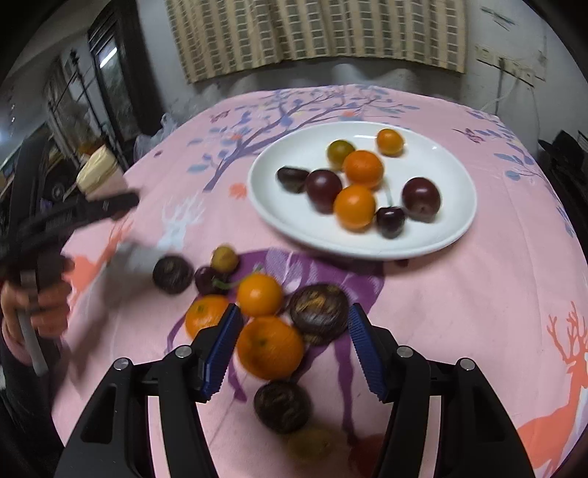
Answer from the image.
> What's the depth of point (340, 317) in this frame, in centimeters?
14.3 centimeters
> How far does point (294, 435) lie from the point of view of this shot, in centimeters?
10.2 centimeters
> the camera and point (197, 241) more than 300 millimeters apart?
no
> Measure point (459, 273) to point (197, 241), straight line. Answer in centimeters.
26.8 centimeters
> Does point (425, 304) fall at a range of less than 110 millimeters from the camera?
no
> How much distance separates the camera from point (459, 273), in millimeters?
160 millimeters
